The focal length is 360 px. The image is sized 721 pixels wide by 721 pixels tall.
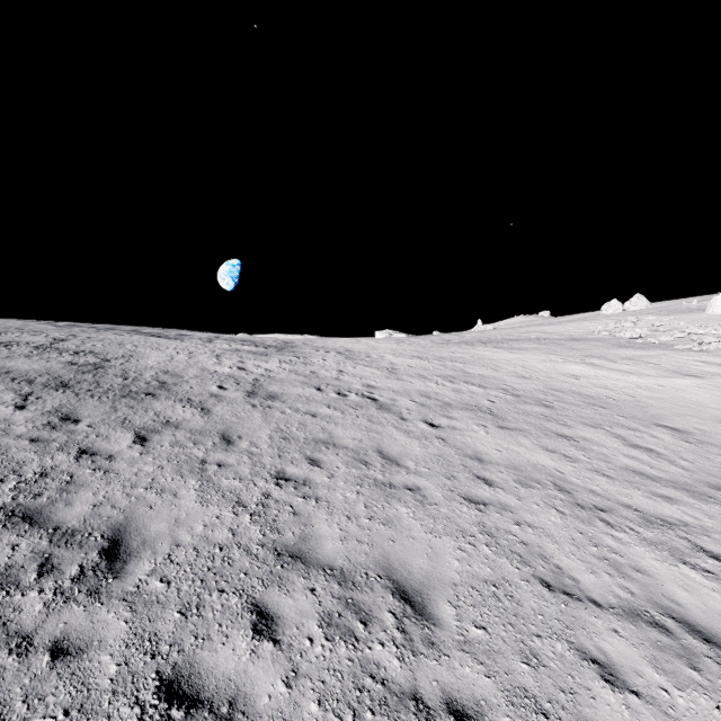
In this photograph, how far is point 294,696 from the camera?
3.62 m

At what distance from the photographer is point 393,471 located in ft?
27.9

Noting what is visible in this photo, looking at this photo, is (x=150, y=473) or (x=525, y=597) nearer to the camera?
(x=525, y=597)

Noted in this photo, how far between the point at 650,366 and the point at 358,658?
23436 mm

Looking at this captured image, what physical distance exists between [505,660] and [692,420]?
14.0 meters

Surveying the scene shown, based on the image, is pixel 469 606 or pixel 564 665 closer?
pixel 564 665

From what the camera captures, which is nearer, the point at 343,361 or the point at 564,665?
the point at 564,665

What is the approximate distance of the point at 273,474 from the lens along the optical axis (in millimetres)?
7695

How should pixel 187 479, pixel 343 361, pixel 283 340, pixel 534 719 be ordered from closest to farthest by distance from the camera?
pixel 534 719 < pixel 187 479 < pixel 343 361 < pixel 283 340

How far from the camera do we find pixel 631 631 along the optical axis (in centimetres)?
492

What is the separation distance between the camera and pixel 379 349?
2798 cm

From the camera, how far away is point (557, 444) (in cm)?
1098

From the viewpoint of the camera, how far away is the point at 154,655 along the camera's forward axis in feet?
12.5

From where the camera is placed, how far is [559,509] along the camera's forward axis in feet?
24.9

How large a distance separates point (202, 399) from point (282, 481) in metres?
6.01

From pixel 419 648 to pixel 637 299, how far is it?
235 ft

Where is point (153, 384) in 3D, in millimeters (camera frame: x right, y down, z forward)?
(-7576, 888, 13211)

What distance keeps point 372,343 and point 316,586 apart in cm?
2926

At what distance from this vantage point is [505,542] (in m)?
6.42

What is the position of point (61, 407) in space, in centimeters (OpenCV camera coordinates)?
(-828, 129, 998)

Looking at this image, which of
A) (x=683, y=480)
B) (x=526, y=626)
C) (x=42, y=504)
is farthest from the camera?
(x=683, y=480)

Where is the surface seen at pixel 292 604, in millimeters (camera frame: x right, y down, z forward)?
(-882, 3156, 4664)

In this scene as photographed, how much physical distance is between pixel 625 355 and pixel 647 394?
27.6ft
